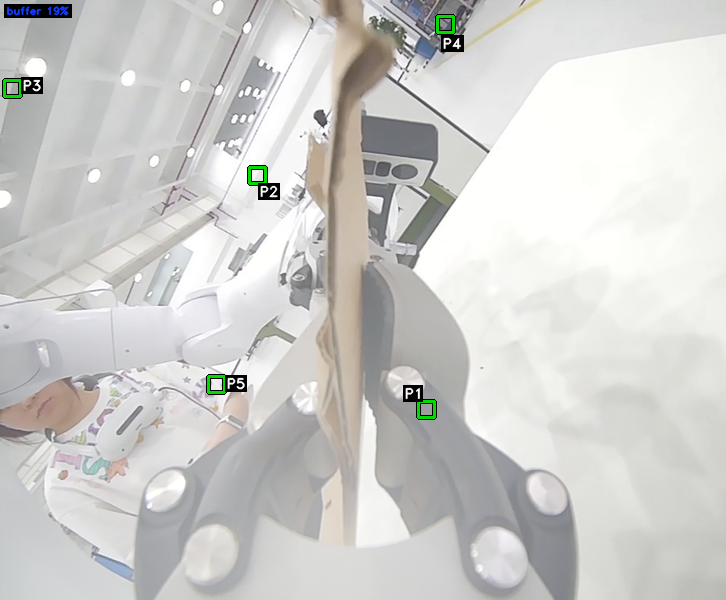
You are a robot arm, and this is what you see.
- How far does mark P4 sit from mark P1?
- 412.5 centimeters
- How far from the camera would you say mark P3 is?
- 379.2 centimeters
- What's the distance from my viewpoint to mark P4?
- 325.5 centimeters
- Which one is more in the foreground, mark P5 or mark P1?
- Mark P1
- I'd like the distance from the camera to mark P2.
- 576.0 centimeters
